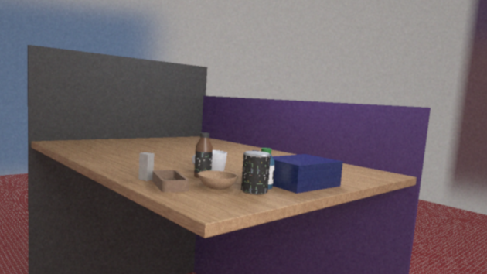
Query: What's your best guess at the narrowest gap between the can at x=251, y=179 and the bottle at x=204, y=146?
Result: about 6.1 in
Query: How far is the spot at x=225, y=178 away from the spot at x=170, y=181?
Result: about 7.7 in
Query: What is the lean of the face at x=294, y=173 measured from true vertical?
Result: about 1°
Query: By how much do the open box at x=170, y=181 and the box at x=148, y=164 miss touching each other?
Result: about 0.3 in
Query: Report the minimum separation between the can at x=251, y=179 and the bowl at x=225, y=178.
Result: about 0.5 in
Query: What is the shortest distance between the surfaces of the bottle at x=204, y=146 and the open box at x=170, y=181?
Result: about 3.1 in
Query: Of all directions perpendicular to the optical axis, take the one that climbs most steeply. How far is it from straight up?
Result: about 6°
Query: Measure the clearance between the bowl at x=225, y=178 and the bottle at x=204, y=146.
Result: about 2.1 in
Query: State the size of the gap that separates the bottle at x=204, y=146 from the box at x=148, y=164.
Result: about 5.5 in
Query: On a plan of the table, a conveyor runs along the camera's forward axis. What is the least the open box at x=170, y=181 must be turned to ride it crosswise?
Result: about 65°
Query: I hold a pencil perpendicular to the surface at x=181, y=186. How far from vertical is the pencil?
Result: about 90°
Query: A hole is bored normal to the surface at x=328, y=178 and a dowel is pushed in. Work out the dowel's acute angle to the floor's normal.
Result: about 90°
